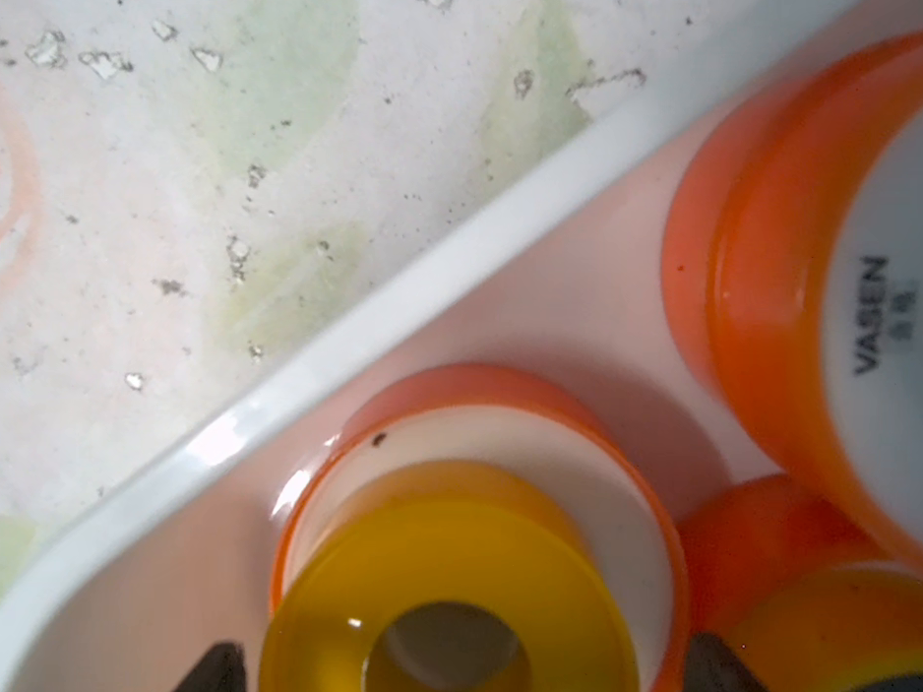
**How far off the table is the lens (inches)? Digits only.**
5.3

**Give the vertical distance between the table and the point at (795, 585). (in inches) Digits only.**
1.2

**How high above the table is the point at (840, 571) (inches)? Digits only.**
1.2

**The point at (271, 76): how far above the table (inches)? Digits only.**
0.0

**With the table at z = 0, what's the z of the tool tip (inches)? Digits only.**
1.8

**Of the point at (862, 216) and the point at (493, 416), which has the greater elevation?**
point at (862, 216)

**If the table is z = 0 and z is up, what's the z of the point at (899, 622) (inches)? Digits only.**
1.6

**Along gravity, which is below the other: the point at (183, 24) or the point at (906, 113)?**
point at (183, 24)

